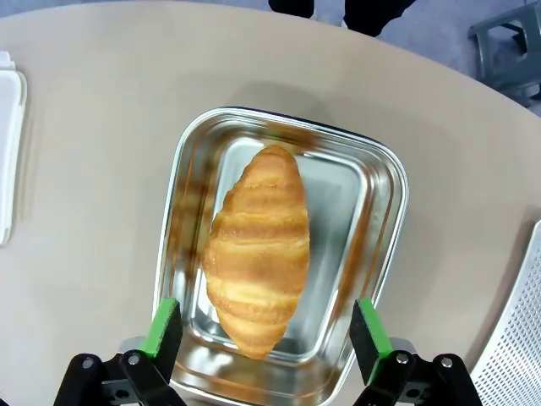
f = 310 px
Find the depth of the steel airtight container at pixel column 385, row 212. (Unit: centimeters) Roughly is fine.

Around 17 cm.

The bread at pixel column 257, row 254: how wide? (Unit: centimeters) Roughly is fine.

I'd say 6 cm.

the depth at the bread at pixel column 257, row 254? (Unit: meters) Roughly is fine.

Depth: 0.17 m.

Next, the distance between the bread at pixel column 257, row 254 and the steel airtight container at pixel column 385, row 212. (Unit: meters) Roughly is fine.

~0.08 m

